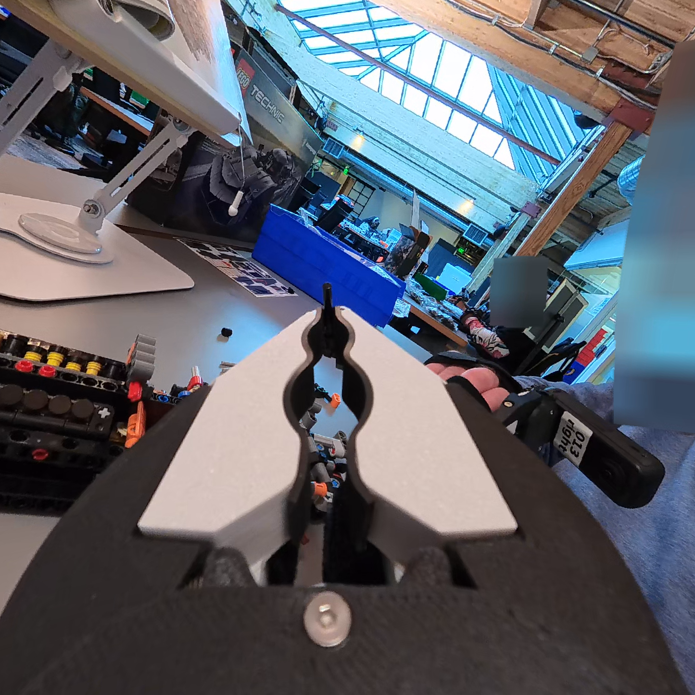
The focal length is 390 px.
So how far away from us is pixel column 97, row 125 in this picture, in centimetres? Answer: 301.3 centimetres.
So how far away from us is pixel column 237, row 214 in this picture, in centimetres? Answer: 72.4 centimetres.
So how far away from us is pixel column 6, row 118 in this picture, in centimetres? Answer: 24.2 centimetres.
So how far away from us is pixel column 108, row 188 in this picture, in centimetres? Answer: 38.7 centimetres.
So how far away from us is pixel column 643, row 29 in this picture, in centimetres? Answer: 297.1 centimetres.
